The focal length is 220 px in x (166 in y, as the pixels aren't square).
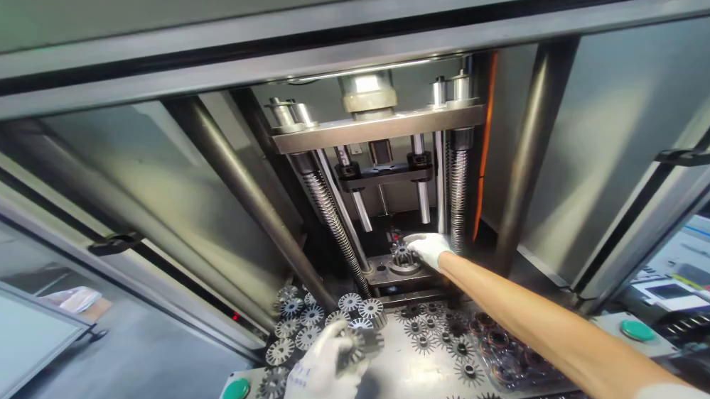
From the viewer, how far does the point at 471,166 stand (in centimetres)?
45.0

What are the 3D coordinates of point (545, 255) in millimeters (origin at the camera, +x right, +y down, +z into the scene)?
(516, 200, 545)

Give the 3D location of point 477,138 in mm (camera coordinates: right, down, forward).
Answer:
(238, -157, 412)

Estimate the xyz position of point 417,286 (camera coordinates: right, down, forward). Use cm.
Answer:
(16.0, 29.2, 54.3)

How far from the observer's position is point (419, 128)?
0.879ft

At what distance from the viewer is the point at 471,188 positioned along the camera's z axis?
1.596ft

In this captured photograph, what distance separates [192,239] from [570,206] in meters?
0.77

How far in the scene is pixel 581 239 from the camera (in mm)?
427

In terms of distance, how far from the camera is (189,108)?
24.5cm

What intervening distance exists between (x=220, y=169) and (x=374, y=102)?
21.2cm

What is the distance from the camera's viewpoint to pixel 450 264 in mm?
351

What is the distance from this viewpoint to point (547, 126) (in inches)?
9.59

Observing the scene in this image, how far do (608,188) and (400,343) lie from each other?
1.862ft

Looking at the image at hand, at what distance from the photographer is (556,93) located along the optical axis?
0.720 ft

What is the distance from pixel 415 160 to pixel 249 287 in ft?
1.87

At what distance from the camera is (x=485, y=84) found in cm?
35.5

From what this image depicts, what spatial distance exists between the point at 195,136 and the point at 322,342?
1.169ft

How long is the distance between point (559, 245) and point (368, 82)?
2.046 feet
